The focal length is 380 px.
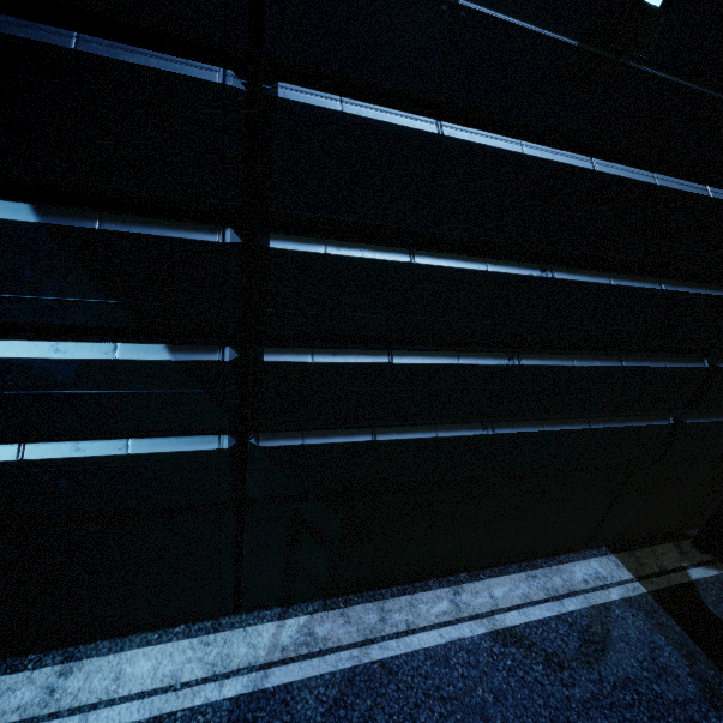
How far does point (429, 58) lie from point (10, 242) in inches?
120

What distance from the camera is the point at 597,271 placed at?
12.8 ft

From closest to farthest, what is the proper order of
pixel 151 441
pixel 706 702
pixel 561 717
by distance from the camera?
pixel 151 441, pixel 561 717, pixel 706 702

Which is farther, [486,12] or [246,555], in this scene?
[246,555]

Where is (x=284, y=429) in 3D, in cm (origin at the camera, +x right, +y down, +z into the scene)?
(-76, 68, 381)

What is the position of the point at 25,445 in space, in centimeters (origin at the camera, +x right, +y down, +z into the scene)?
(-270, 68, 313)

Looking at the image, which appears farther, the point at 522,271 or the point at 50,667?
the point at 50,667

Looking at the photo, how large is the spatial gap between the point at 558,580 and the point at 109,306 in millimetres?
7414

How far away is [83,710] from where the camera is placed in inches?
162

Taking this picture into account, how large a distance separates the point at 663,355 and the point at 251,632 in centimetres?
639

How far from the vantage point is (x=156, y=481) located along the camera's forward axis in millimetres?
3540

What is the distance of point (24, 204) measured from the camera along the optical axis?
7.90 ft

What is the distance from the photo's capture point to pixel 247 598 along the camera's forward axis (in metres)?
5.02

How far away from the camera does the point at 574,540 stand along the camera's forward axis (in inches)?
265

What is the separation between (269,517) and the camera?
4.44 meters

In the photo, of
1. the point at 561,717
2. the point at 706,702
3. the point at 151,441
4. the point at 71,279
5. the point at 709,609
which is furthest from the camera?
the point at 709,609

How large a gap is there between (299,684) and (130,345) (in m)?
4.38

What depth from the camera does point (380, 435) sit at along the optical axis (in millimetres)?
4061

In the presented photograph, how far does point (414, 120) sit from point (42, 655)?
6.72m

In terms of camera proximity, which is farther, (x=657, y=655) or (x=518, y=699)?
(x=657, y=655)

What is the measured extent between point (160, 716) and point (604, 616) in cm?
618

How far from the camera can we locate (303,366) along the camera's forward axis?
11.1ft

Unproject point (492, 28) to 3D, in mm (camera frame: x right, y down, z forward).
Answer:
(945, -2407, 2735)
